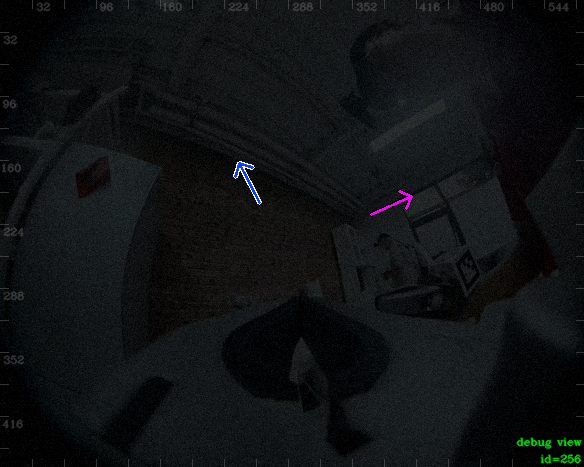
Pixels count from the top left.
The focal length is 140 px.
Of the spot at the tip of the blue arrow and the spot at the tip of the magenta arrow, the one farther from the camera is the spot at the tip of the magenta arrow.
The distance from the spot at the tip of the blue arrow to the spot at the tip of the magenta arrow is 11 ft.
